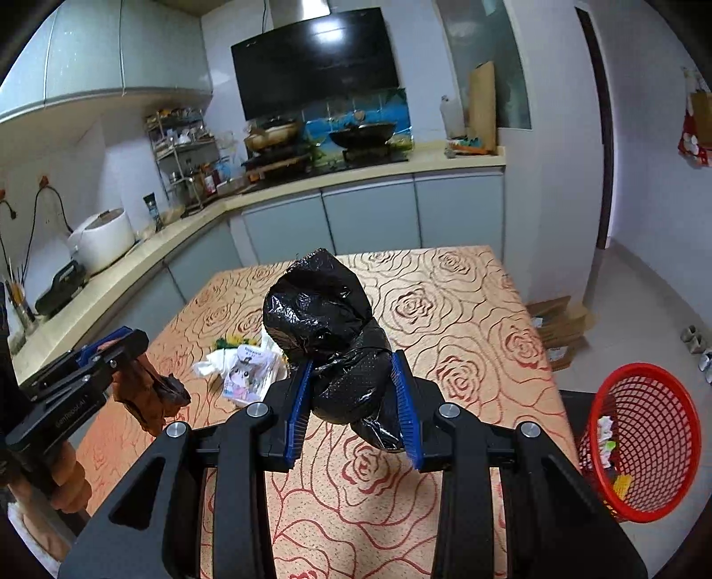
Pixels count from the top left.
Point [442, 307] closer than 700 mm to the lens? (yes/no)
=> Yes
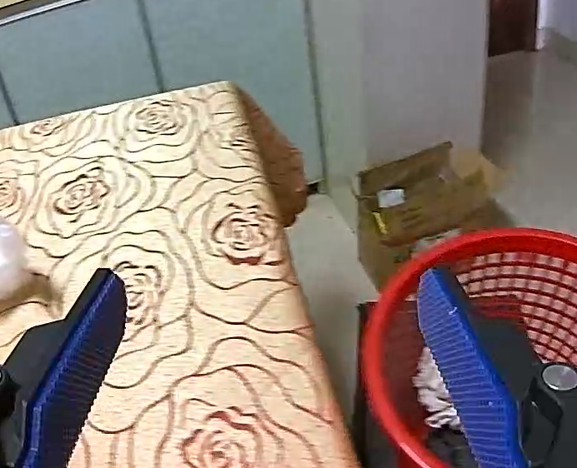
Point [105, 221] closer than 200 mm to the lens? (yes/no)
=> No
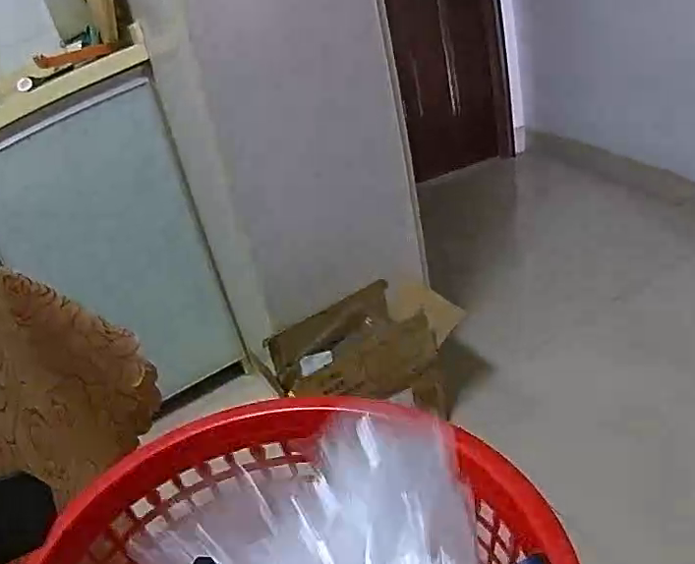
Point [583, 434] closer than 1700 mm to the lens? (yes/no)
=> Yes
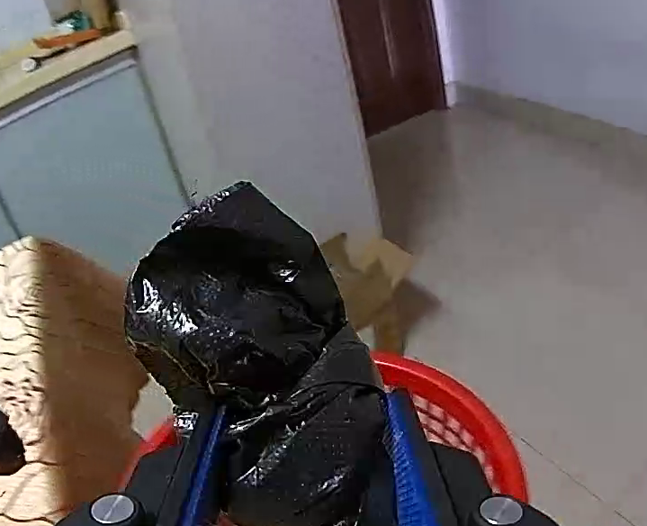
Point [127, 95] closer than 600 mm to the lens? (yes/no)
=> No
